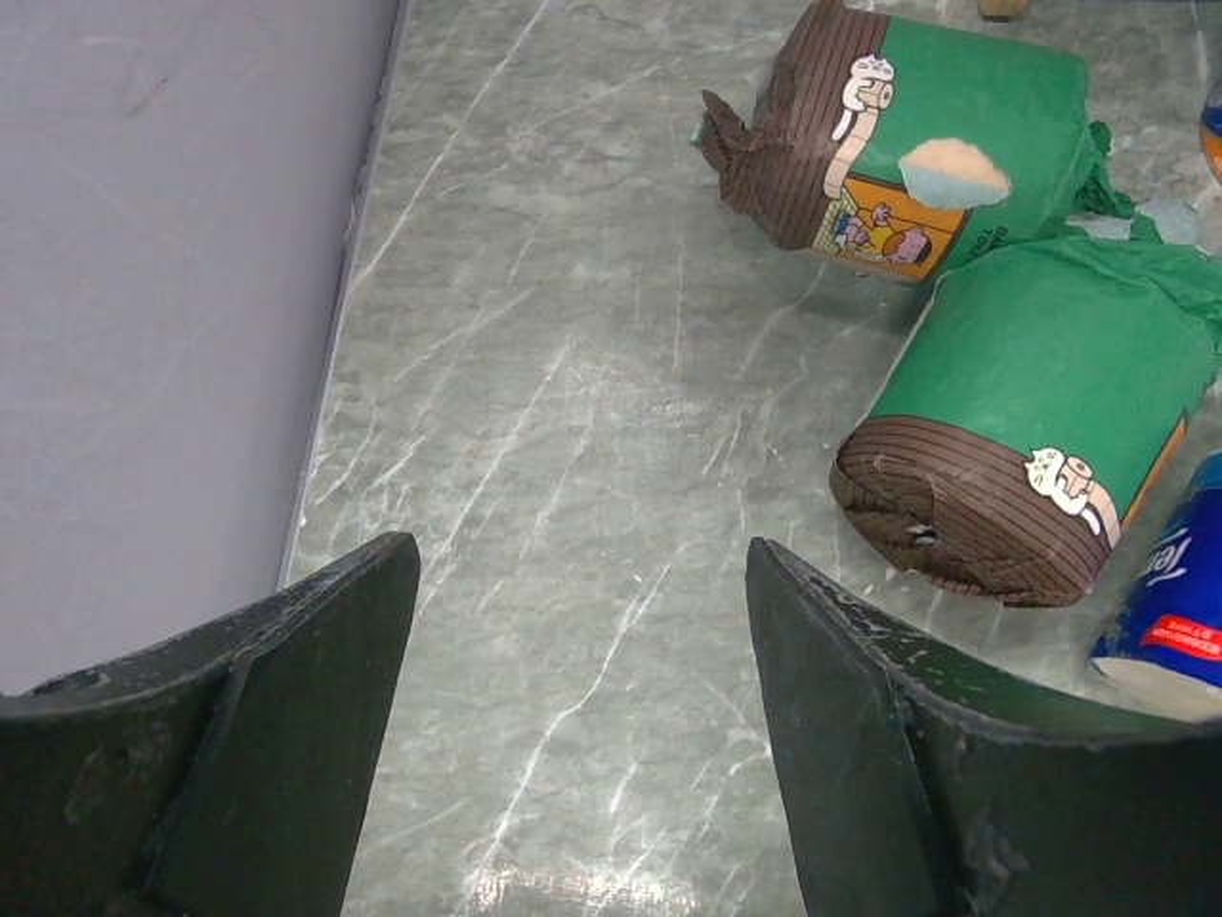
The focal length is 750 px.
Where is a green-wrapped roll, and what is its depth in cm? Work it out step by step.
Location: (1024, 425)
Endpoints: (930, 577), (1131, 243)
Apparent span = √((1131 - 930)² + (577 - 243)²) = 390 px
True span ≈ 15.7 cm
Distance from the camera = focal length × true span / apparent span = 750 × 15.7 / 390 = 30.2 cm
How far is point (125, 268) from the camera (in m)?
0.299
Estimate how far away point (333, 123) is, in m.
0.414
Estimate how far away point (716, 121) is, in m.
0.354
